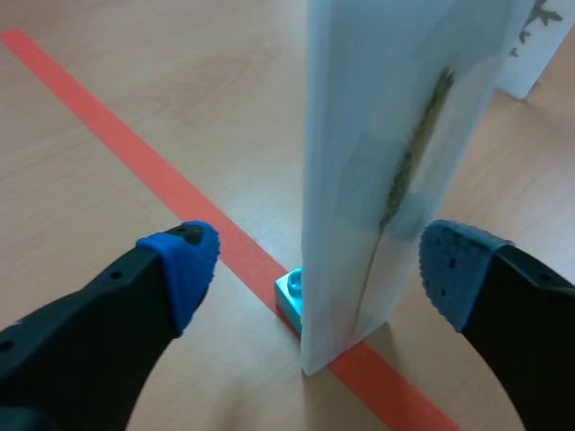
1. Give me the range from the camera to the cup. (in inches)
I don't see any cup in this image.
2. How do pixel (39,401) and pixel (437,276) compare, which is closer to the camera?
Pixel (39,401) is the nearer one.
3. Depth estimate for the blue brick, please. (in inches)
It's about 5.6 inches away.
